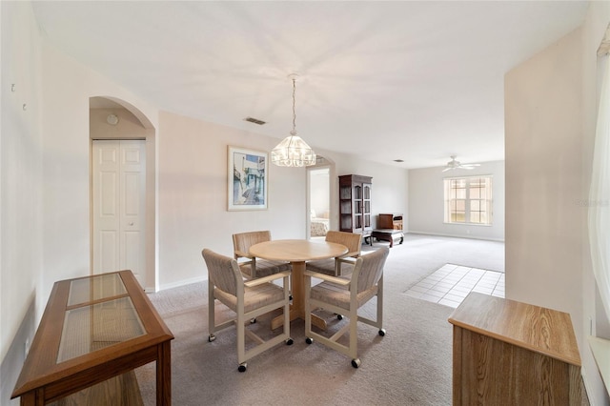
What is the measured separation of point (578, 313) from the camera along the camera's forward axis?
160 cm

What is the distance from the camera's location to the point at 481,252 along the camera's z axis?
565 centimetres

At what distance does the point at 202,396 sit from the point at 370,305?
1918mm

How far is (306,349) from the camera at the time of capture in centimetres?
199

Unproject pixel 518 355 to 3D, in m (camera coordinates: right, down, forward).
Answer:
(0.91, 0.65, 1.03)

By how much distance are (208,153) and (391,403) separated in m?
3.55

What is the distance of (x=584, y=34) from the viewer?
1548 mm

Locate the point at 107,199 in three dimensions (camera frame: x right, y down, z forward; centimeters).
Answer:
(-262, -4, 320)

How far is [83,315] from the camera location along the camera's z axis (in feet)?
4.33

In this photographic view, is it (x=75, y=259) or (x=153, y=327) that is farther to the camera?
(x=75, y=259)

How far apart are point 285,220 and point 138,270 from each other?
2.45 m

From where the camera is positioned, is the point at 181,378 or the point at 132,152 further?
the point at 132,152

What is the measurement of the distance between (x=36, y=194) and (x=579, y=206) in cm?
378

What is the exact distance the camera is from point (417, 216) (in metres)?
8.73

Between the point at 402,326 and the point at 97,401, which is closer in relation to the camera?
the point at 97,401

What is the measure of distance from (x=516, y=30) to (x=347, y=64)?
1174 millimetres

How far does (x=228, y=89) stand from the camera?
2574mm

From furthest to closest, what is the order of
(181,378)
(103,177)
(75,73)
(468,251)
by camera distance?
(468,251), (103,177), (75,73), (181,378)

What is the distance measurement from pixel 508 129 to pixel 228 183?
138 inches

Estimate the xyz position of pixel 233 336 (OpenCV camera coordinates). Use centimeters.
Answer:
(-65, 121, 218)

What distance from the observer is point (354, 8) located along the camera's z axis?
147cm

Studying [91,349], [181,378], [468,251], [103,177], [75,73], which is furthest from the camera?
[468,251]

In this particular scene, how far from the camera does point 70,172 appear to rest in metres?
2.09
